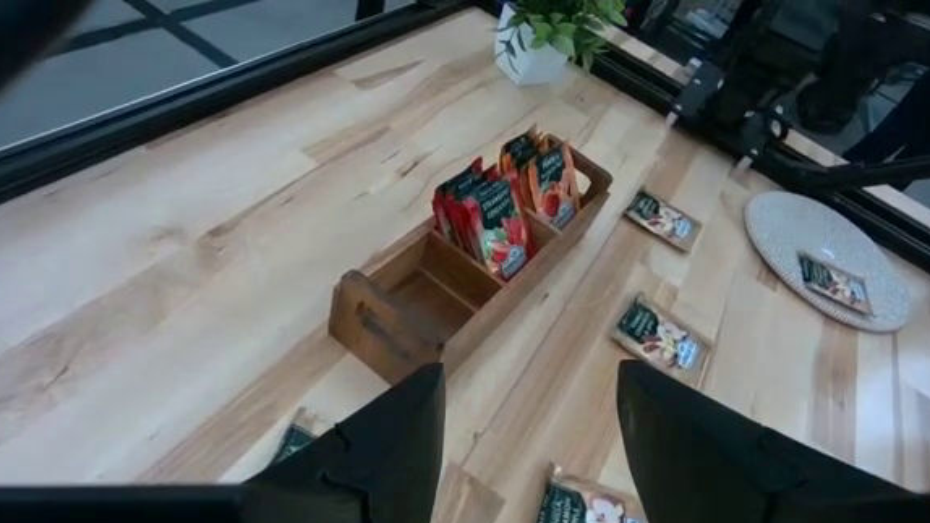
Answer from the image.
To reach the wooden box at pixel <449, 313>, the hand has to go left.
The forward offset of the wooden box at pixel <449, 313> from the gripper's fingertips along the tool axis is 24.7 cm.
